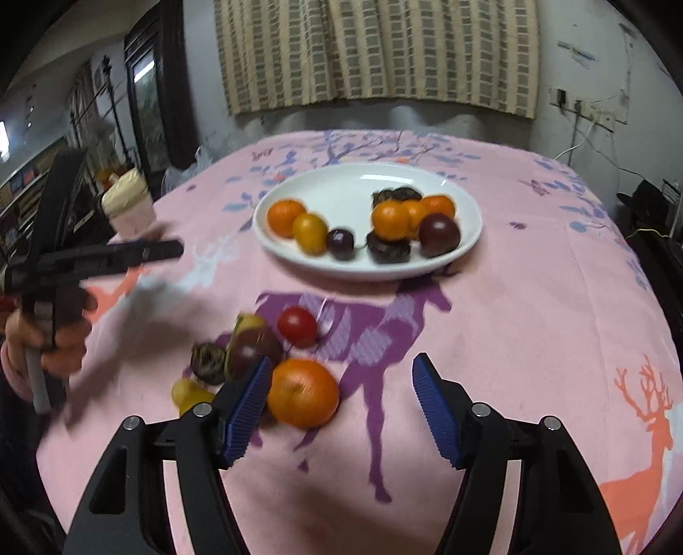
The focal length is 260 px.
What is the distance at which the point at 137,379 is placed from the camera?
173 millimetres

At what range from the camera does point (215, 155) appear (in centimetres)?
113.9

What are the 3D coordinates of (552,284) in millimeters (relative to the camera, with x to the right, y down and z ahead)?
(207, -7, 200)

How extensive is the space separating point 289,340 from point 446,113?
1091mm

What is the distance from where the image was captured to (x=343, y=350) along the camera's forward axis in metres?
0.187

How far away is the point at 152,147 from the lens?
1.223 m

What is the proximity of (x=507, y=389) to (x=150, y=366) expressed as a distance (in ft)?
0.944

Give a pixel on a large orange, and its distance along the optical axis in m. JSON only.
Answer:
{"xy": [304, 398], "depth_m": 0.133}

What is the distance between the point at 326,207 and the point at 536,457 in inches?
13.12

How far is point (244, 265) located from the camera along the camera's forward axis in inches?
10.49

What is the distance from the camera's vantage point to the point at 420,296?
213 millimetres

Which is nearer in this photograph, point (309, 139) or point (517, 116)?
point (309, 139)

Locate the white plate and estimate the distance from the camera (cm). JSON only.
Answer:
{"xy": [350, 188], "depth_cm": 36.1}

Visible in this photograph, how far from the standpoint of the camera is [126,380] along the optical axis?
0.171 meters

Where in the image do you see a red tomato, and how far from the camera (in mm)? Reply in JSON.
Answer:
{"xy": [297, 326], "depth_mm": 179}

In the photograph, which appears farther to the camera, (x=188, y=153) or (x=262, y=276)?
(x=188, y=153)

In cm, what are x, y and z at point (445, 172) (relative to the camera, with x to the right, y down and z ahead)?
(17.7, -20.6, 40.1)

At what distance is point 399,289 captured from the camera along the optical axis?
0.221 m

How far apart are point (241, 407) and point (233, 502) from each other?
0.097m

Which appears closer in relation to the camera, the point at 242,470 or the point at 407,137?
the point at 242,470
